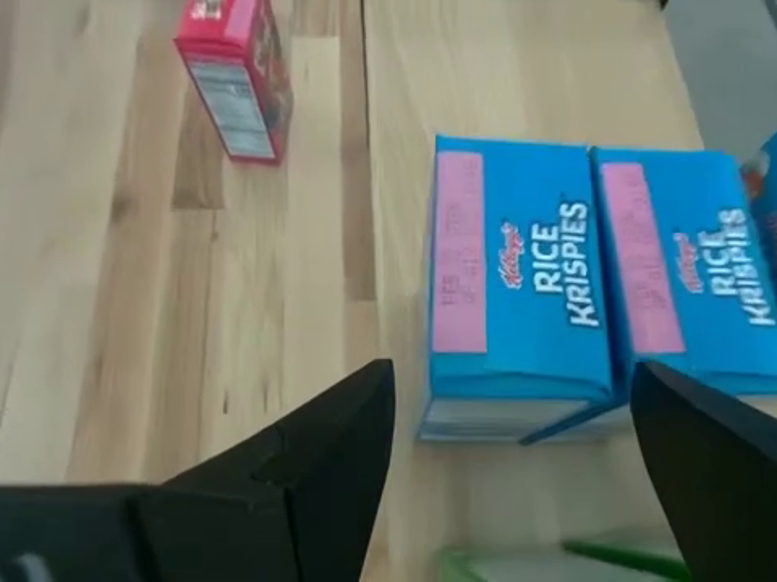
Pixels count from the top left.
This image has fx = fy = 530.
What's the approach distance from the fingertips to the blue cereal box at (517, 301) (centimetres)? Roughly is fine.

The blue cereal box at (517, 301): 2 centimetres.

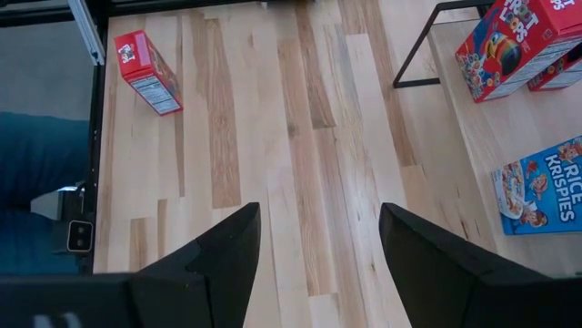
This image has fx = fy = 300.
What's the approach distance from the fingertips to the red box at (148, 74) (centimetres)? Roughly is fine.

The red box at (148, 74): 33 centimetres.

